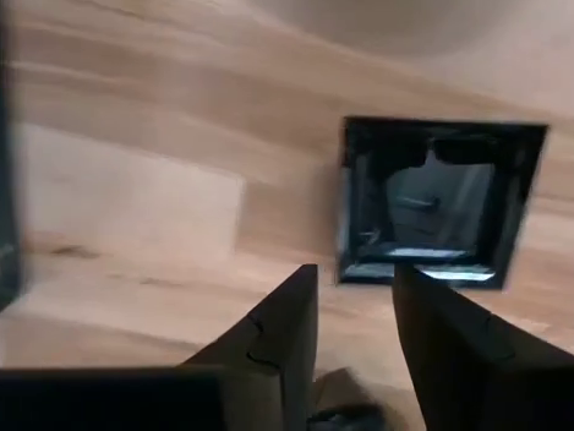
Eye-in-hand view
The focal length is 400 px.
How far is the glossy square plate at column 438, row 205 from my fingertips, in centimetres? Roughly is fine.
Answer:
5 centimetres
